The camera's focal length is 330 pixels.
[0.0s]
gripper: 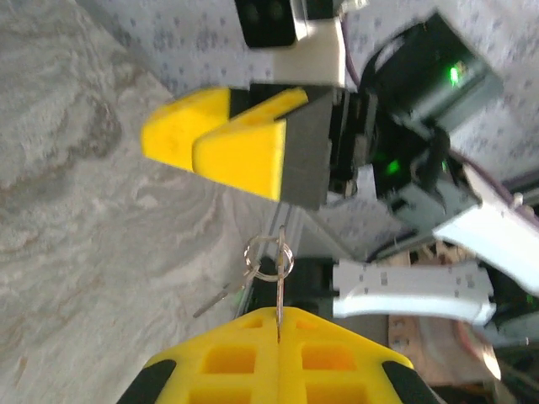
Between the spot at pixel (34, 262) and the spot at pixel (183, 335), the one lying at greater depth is the spot at pixel (183, 335).
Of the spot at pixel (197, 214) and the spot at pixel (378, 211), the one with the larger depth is the spot at pixel (378, 211).
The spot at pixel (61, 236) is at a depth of 14.4 inches.
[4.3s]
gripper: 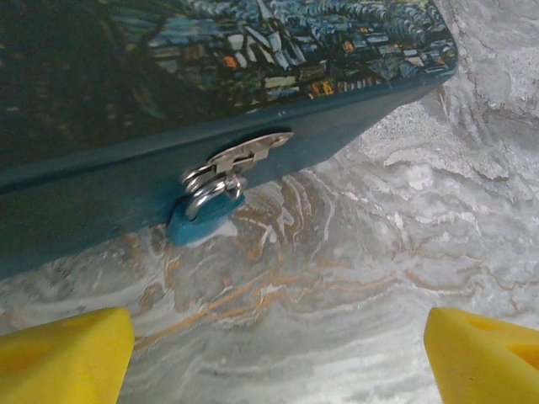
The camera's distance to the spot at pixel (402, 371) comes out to 6.1 inches.
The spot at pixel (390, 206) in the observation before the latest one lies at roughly 9.3 inches from the camera.
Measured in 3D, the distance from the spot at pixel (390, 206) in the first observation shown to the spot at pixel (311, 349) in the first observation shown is 7.3 inches.
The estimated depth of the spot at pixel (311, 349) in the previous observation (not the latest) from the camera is 2.8 inches.
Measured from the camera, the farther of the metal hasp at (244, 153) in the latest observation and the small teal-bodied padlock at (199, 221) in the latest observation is the small teal-bodied padlock.
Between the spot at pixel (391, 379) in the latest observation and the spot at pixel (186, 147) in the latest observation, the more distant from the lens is the spot at pixel (391, 379) in the latest observation.
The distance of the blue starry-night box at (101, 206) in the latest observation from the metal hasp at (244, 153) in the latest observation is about 1.4 inches.
